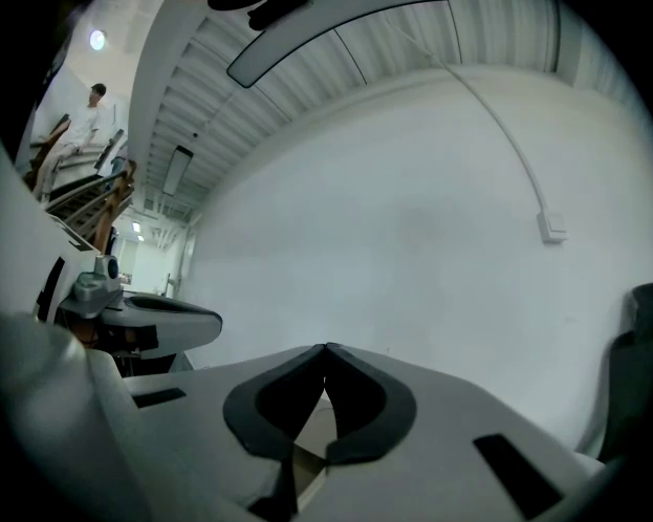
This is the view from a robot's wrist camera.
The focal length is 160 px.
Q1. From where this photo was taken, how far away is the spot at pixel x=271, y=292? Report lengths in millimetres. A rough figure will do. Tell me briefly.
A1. Around 734 mm.

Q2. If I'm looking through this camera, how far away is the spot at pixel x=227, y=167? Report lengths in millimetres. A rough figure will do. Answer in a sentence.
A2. The camera is 1811 mm from the spot at pixel x=227, y=167.

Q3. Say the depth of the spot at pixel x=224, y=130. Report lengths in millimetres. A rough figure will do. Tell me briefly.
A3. Around 1236 mm.

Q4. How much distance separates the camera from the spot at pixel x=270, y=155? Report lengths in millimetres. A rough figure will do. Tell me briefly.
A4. 1186 mm or so.

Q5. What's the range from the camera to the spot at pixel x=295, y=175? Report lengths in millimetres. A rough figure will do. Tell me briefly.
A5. Roughly 885 mm.

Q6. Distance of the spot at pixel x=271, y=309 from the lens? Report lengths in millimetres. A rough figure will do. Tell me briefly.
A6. About 708 mm from the camera.

